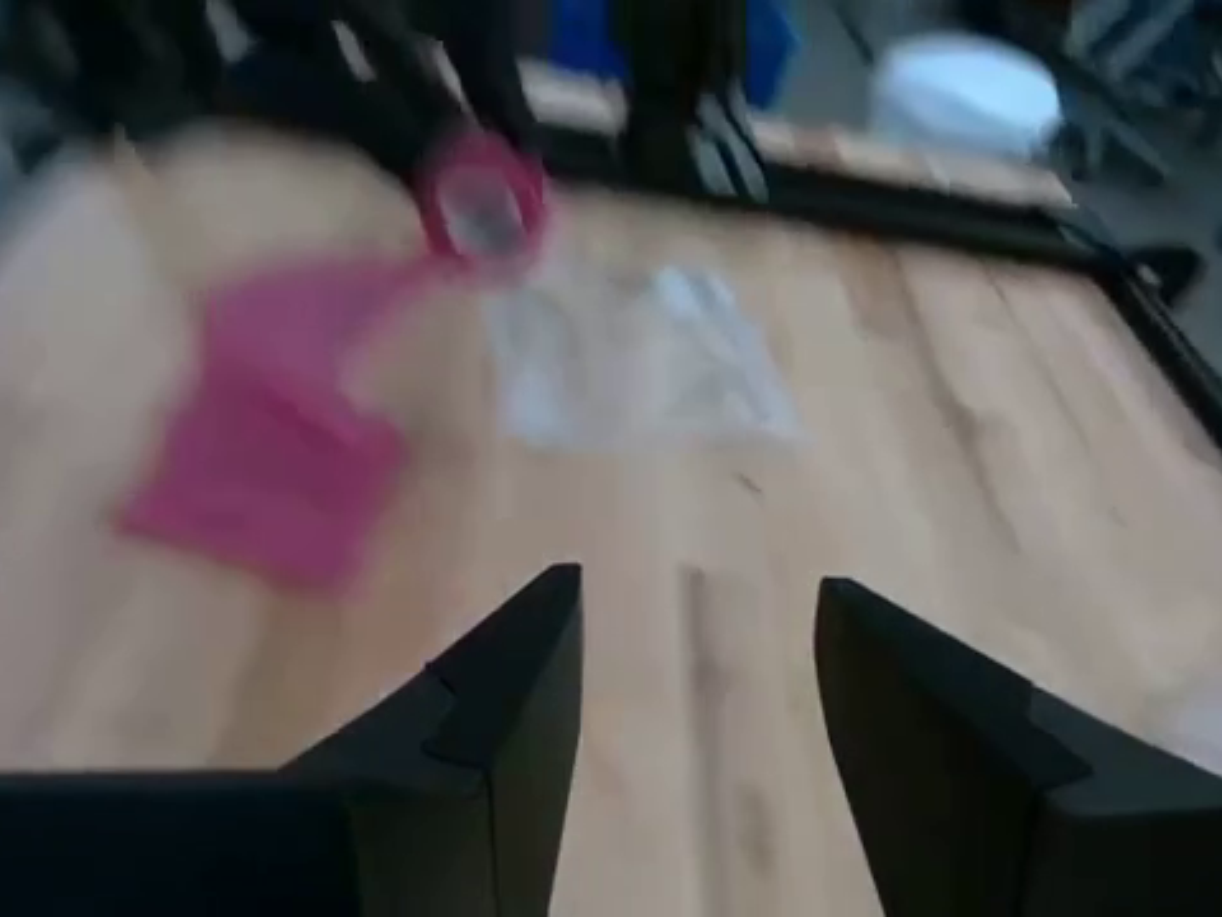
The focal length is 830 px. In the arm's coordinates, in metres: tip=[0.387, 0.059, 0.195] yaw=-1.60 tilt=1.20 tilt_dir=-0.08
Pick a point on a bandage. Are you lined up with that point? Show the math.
Bandage: pixel (281, 457)
Where the gripper would land if lowered straight down: below the picture
Error right in the picture ≈ -0.142 m
Error up in the picture ≈ 0.201 m
Picture right, in the arm's axes = (cos(yaw), sin(yaw)) = (cos(-1.60), sin(-1.60)) = (-0.029, -1.000)
Picture up, in the arm's axes = (-sin(yaw), cos(yaw)) = (1.000, -0.029)
Move = error right × picture right + error up × picture up = -0.142 × (-0.029, -1.000) + 0.201 × (1.000, -0.029) = (0.205, 0.136) m
New position = tip + move = (0.387, 0.059) + (0.205, 0.136) = (0.592, 0.195) m
Length of the move = √(0.205² + 0.136²) = 0.246 m
Lined up (within 0.02 m)? 0.246 ≥ 0.02, so no
